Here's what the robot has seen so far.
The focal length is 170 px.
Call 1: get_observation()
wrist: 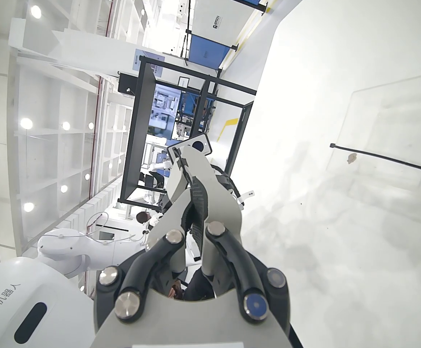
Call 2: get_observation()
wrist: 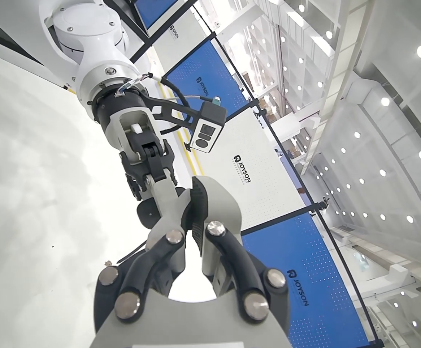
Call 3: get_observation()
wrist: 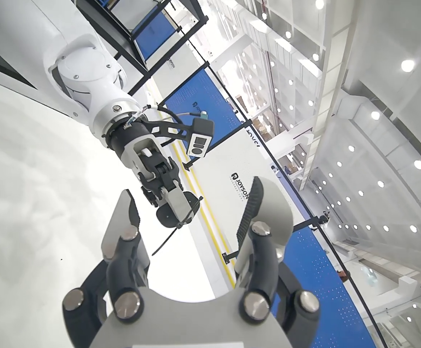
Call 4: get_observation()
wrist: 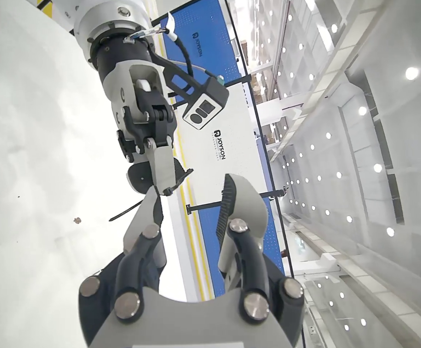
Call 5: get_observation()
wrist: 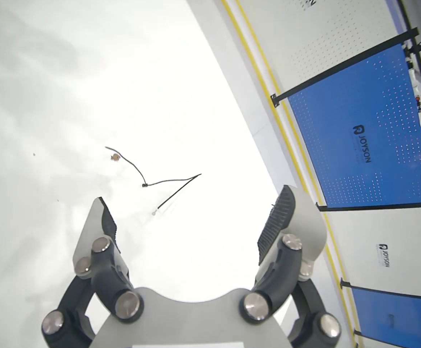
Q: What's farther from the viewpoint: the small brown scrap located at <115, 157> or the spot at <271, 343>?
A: The small brown scrap located at <115, 157> is more distant.
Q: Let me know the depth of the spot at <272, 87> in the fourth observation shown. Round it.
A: Roughly 5.4 metres from the viewpoint.
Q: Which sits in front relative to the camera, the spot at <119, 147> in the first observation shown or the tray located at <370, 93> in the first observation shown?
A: The tray located at <370, 93> in the first observation shown is nearer.
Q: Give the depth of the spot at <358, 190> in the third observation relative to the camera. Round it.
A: It's about 4.6 metres away.
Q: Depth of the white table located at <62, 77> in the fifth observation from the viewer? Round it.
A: It's roughly 0.2 metres from the lens.
